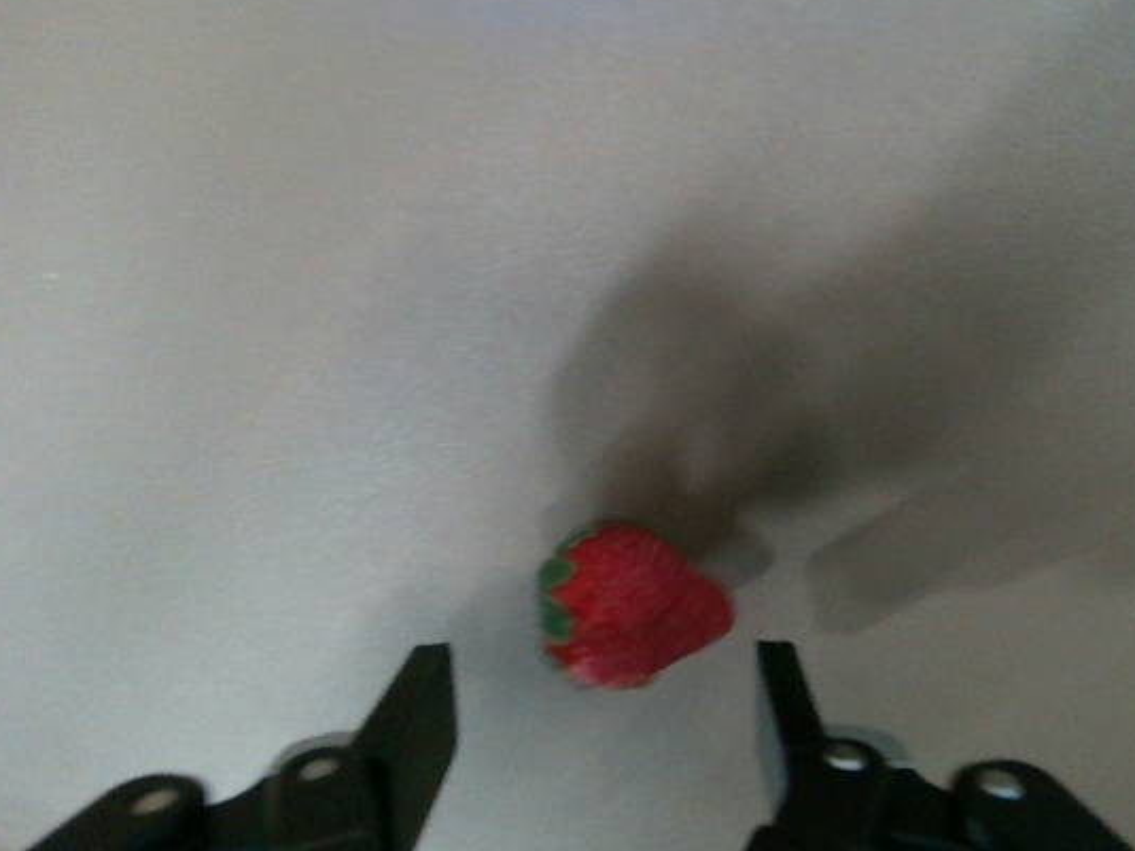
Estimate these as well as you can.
| sensor-to-strawberry distance | 6 in |
